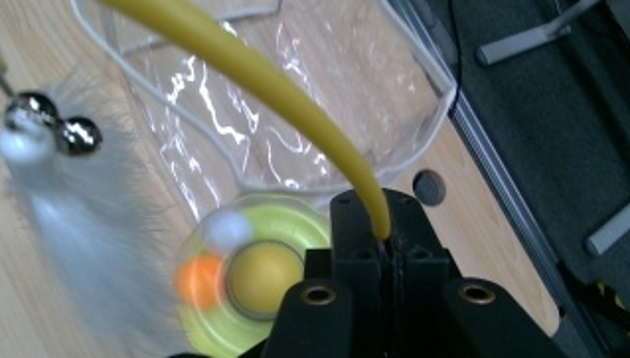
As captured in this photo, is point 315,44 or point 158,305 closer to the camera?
point 158,305

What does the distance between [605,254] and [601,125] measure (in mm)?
497

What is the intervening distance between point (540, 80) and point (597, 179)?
41.9 cm

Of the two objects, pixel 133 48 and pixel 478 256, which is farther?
pixel 478 256

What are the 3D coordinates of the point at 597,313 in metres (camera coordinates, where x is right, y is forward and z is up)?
(0.932, 1.346, -0.443)

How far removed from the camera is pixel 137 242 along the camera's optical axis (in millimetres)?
422

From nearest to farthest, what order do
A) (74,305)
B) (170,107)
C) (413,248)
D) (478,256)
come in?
(413,248), (74,305), (170,107), (478,256)

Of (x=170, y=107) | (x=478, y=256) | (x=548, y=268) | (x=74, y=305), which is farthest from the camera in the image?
(x=548, y=268)

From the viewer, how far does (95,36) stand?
0.464 metres

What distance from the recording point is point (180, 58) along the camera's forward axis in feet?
1.591

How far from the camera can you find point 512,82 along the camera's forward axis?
151.0 cm

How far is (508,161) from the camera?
55.84 inches

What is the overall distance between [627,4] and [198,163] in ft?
5.213

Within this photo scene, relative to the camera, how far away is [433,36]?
57.28 inches

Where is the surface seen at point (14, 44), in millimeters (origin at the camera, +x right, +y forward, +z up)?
(-293, 438, 131)

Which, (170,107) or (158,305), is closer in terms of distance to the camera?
(158,305)

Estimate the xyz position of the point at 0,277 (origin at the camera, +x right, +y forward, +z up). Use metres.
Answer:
(-0.274, 0.384, -0.087)

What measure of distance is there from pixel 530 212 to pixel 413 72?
40.66 inches

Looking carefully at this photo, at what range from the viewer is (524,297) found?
0.541 metres

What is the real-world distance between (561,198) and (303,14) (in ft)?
4.207

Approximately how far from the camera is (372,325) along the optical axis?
0.082 m

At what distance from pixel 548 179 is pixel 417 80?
3.633 ft

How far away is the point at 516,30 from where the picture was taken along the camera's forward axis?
1.576 meters
